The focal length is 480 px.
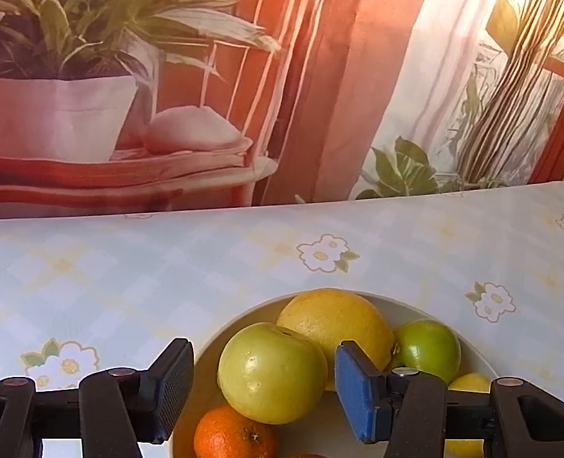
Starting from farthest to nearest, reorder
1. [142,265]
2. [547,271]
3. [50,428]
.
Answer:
[547,271]
[142,265]
[50,428]

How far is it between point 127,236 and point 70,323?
84 mm

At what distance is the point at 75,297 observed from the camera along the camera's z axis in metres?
0.274

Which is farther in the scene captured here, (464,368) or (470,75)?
(470,75)

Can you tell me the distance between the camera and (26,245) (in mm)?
296

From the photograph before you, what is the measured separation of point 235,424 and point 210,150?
0.288 metres

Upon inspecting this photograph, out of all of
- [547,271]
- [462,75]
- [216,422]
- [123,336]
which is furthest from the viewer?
[462,75]

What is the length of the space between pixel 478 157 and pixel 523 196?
115mm

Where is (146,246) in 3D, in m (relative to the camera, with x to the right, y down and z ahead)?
(-0.092, 0.012, 0.321)

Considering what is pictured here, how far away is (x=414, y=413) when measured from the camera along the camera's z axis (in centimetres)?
8.5

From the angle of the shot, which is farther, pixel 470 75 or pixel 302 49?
pixel 470 75

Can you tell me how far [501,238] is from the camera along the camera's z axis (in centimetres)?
41.5

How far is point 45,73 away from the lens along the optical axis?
331mm

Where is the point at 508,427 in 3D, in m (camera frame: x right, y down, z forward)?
(0.041, 0.036, 0.075)

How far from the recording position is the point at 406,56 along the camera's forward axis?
44.6 centimetres

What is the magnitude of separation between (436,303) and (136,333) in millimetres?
208

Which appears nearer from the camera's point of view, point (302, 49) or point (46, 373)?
point (46, 373)

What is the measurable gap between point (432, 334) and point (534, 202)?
31.6cm

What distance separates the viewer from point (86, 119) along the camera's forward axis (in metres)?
0.370

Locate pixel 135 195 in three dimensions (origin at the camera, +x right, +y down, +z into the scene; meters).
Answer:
(-0.136, -0.032, 0.436)

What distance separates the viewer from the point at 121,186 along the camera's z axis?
1.395 feet

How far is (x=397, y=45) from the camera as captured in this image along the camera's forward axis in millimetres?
433
